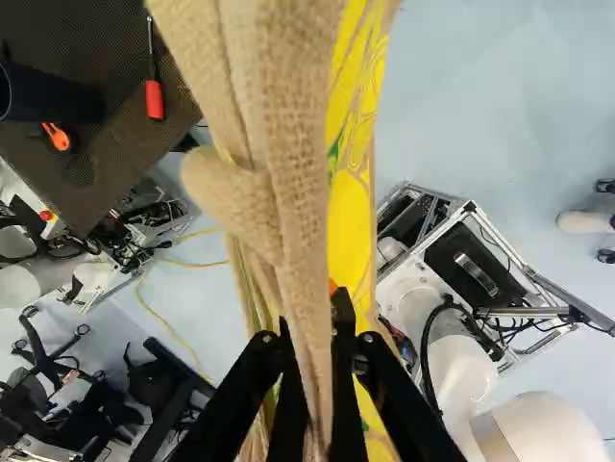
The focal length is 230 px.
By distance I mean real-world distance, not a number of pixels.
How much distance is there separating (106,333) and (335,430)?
204.6cm

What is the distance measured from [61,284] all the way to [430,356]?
1055mm

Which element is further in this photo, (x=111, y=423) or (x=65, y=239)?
(x=111, y=423)

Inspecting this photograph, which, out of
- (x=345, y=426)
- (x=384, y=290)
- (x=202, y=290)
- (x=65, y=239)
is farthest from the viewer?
(x=202, y=290)

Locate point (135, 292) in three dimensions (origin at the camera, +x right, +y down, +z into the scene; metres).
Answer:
(-1.068, 0.305, 1.353)

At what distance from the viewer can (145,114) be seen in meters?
0.436

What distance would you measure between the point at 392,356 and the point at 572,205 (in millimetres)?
1505

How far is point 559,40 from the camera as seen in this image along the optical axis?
83.8 cm

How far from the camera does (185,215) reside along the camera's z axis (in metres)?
1.079

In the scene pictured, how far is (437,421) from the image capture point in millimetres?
86

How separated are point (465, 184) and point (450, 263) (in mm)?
616

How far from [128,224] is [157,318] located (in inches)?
35.85

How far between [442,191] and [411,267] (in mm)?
641

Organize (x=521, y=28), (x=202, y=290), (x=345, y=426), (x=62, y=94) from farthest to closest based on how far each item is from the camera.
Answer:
(x=202, y=290)
(x=521, y=28)
(x=62, y=94)
(x=345, y=426)

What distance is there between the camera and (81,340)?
1.521 meters

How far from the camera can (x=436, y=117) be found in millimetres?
963

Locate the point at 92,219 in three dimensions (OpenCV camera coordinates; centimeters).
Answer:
(-50.7, -4.8, 51.3)

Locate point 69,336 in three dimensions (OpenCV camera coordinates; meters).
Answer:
(-1.685, 0.655, 1.519)

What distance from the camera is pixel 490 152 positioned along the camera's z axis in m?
0.992

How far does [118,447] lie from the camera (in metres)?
1.845

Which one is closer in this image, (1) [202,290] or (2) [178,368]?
(1) [202,290]

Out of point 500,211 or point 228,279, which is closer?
point 500,211

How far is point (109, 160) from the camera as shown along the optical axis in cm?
46.8
